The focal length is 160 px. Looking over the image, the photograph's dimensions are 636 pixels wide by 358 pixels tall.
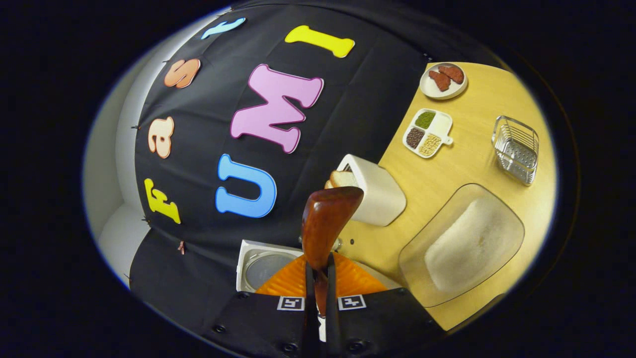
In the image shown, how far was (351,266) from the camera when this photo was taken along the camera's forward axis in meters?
0.108

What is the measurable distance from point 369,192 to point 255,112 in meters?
0.531

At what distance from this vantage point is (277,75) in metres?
0.468

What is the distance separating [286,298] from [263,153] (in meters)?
0.645

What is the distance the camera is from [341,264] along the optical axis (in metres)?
0.111

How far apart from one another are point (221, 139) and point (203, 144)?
4.27 inches

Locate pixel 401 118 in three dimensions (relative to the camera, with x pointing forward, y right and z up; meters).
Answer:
(0.583, 0.363, 0.321)

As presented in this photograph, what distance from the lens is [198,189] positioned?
0.641 m

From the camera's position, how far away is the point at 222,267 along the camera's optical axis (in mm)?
692

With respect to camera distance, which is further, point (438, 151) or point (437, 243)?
point (438, 151)

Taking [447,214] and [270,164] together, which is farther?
[270,164]

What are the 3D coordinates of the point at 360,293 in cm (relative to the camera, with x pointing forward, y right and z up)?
(7.1, 2.5, -7.6)

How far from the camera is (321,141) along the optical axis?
62.6 centimetres

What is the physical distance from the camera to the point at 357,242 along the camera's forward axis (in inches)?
22.21

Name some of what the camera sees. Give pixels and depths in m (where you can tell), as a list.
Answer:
- spoon (328, 219): 0.089 m
- wire basket (516, 149)
- holder (377, 196): 0.359 m
- wooden table (477, 114)

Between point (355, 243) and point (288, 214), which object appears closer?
point (355, 243)

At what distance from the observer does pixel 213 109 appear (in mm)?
505

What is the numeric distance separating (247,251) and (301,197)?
1.410ft
